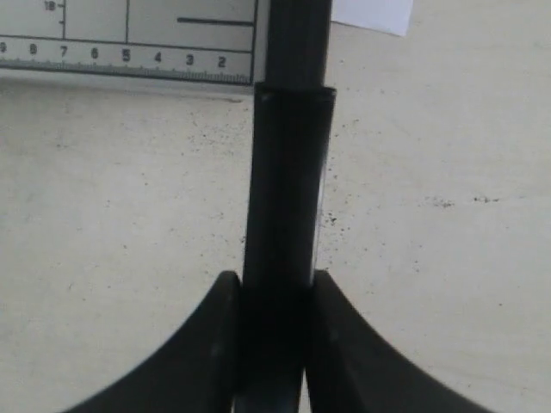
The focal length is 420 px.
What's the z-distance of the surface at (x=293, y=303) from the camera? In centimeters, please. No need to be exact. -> 10cm from the camera.
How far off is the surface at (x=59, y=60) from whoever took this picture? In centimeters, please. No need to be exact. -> It's roughly 14cm from the lens.
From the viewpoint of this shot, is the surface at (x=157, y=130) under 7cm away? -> nope
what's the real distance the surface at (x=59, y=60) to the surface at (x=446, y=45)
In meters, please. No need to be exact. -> Close to 0.14m.
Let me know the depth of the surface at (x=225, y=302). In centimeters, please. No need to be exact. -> I'd say 9cm.
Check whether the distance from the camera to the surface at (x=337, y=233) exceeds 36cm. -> nope
